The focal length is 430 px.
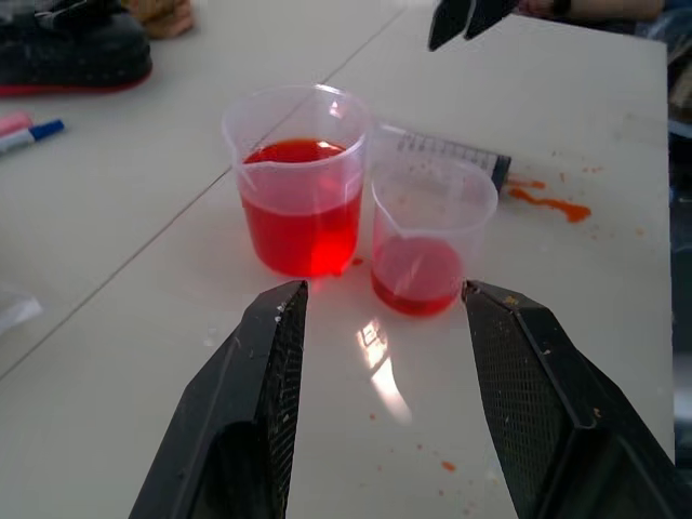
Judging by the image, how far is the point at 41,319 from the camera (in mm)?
290

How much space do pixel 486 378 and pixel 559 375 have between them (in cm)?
2.7

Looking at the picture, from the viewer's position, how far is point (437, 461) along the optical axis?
23.2cm

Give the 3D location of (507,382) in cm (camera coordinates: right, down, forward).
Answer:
(2.9, 2.2, 7.8)

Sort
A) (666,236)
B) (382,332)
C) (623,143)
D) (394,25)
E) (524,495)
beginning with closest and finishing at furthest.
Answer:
(524,495) < (382,332) < (666,236) < (623,143) < (394,25)

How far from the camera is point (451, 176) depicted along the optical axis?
286 mm

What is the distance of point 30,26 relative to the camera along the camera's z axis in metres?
0.433

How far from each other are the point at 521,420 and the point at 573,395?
0.013 m

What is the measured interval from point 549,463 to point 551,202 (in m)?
0.362

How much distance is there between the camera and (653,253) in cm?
34.5

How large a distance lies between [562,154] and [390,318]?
0.896ft

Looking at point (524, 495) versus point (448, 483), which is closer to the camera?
point (524, 495)

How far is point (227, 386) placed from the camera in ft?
0.209

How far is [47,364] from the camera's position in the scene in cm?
26.8

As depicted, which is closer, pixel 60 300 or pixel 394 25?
pixel 60 300

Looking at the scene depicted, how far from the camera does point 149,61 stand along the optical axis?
515 mm

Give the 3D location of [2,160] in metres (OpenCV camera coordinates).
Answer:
(-0.332, -0.097, 0.407)

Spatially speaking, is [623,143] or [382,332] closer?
[382,332]

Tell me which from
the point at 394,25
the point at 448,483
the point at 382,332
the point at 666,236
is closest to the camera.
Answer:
the point at 448,483

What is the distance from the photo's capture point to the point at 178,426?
0.061 metres

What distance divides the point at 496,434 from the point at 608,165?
43.0cm

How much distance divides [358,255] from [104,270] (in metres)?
0.193

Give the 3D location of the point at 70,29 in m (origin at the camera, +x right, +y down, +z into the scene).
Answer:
(-0.289, -0.242, 0.442)
